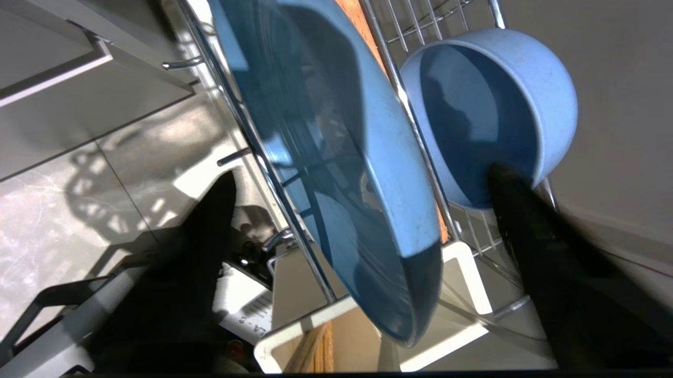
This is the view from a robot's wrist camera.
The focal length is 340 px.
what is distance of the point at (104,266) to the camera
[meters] ~0.796 meters.
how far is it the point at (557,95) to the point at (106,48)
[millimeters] ~392 millimeters.
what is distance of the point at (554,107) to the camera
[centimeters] ~16.5 centimeters.
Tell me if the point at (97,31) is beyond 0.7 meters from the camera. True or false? False.
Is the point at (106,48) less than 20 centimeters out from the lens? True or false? False.
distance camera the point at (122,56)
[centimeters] ~37.8 centimeters.
